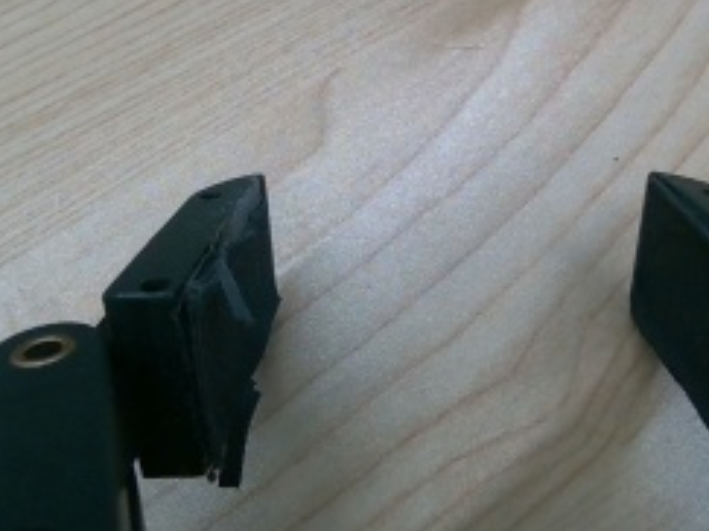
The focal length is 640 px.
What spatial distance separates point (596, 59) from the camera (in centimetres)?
12.6

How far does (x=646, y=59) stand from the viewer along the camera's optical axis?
0.125 meters

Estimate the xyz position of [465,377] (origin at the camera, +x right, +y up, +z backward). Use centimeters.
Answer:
(1.8, -1.8, -10.2)

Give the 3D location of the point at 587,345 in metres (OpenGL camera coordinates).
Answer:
(0.039, -0.013, -0.103)

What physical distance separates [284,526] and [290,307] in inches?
1.35

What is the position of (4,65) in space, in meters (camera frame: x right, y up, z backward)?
(-0.073, 0.042, -0.137)

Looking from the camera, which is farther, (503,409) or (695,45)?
(695,45)

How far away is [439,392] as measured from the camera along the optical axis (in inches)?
4.02

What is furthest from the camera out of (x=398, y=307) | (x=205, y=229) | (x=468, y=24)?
(x=468, y=24)

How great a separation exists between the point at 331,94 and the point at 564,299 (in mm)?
61

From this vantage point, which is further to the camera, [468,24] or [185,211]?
[468,24]

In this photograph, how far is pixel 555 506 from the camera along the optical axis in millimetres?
94

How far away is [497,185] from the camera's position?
0.381ft

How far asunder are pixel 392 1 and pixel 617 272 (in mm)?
76

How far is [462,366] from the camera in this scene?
10.3cm

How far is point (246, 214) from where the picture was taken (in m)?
0.090

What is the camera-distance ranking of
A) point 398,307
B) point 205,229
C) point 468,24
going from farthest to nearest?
point 468,24
point 398,307
point 205,229

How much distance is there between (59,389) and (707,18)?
14.0cm

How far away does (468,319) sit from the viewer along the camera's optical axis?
0.106 meters

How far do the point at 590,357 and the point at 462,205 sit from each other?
0.035 metres

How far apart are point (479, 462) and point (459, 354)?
17 mm

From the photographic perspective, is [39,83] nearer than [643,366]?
No

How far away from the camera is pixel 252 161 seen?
0.403 feet
